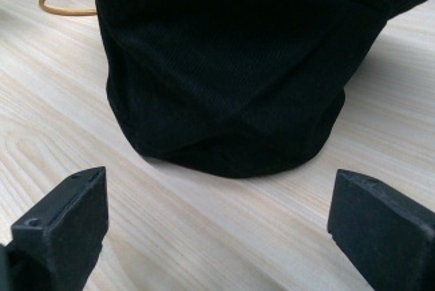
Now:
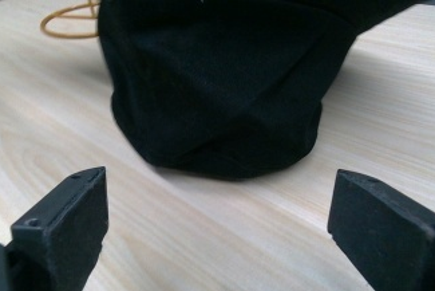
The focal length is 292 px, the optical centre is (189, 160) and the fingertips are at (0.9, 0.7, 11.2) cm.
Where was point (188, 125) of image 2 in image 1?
[179, 121]
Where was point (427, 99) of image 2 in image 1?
out of view
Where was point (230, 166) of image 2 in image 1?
[224, 167]
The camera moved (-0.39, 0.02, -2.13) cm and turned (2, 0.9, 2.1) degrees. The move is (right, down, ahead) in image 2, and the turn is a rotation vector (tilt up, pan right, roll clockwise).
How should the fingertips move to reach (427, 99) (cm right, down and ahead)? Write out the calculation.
Match in image 1: out of view, so can't triangulate
Estimated depth ≈ 22.5 cm
Right of the camera ≈ 18.6 cm
Down from the camera ≈ -4.7 cm
From the fingertips = (right, down, depth) - fingertips = (18.6, -4.7, 22.5) - (0.9, 0.7, 11.2) = (17.7, -5.4, 11.3) cm
Would closing now pinch that exact spot? no
